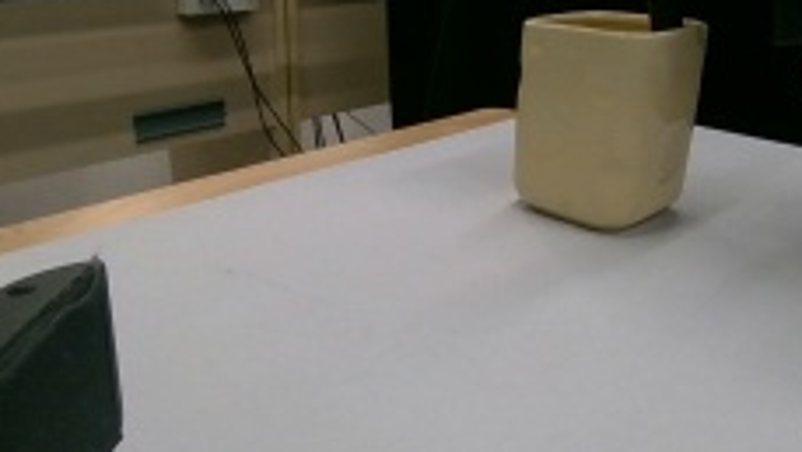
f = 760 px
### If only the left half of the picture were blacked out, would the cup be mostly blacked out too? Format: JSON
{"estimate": "no"}

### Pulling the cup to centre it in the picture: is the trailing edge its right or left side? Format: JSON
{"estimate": "right"}

